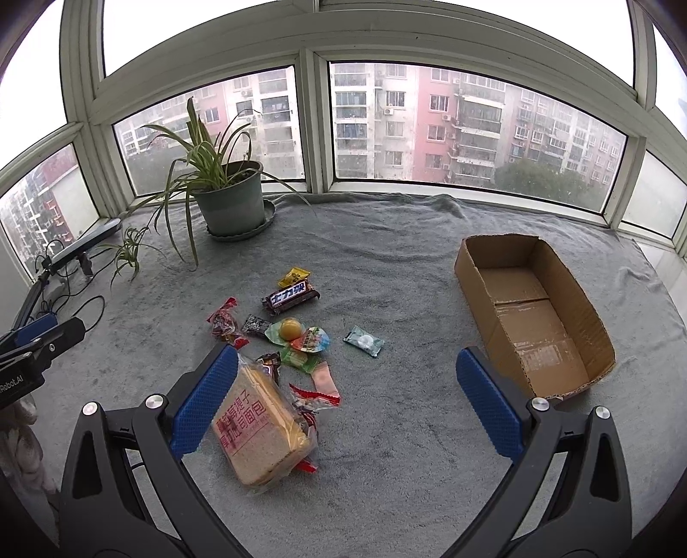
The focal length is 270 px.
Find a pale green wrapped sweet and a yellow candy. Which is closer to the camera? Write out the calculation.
Pale green wrapped sweet: pixel (363, 340), depth: about 31.5 cm
Yellow candy: pixel (294, 277), depth: about 39.4 cm
Comparison: 31.5 < 39.4
Closer to the camera: pale green wrapped sweet
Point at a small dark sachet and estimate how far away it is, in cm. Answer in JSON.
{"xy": [256, 325], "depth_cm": 33.0}
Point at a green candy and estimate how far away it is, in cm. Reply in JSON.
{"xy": [296, 357], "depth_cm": 29.8}
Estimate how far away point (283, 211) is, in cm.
55.7
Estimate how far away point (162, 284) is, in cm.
40.1
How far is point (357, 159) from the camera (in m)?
0.572
